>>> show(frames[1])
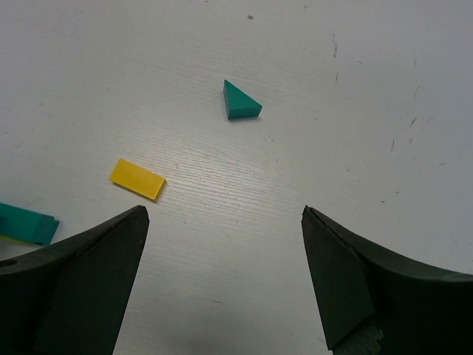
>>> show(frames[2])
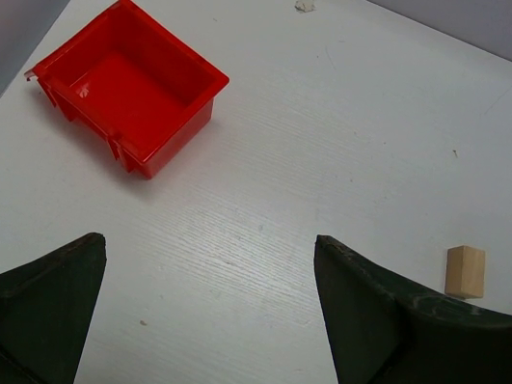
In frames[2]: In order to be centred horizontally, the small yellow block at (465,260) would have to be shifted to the left.
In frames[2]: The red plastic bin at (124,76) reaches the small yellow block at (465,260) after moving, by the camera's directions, 36.5 cm to the right, 20.5 cm down and 4.8 cm back.
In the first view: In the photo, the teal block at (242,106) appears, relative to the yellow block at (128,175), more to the right.
